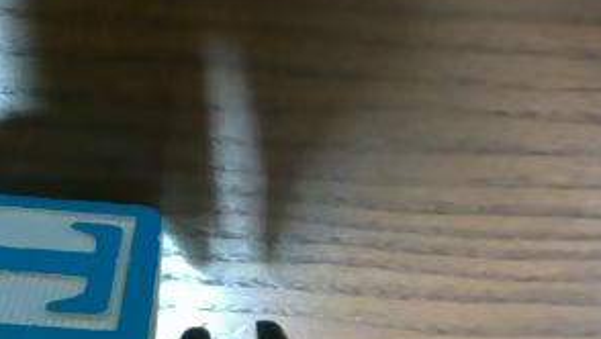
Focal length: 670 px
**Camera-to-point at (444, 176) range? No need to be exact.**
105 mm from the camera.

**i need the depth for the point at (250, 27)
No need to be exact.**
Estimated at 87 mm.

**What's the depth to the point at (13, 254)? No need to be exact.**
The depth is 83 mm.

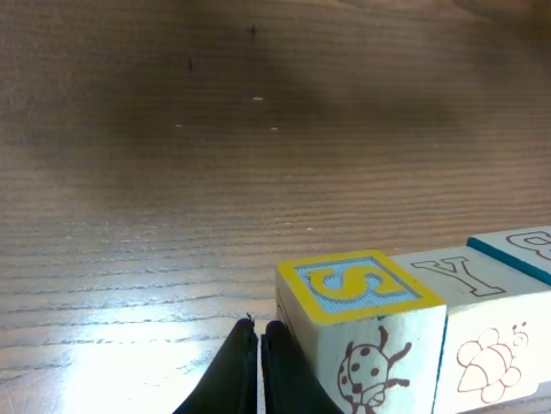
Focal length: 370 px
**Camera-to-point at (506, 227) range? No need to be exact.**
258 mm from the camera.

**i need the depth for the point at (284, 29)
No need to be exact.**
Estimated at 200 mm.

**What's the depth to the point at (397, 122)? No need to be exact.**
The depth is 225 mm.

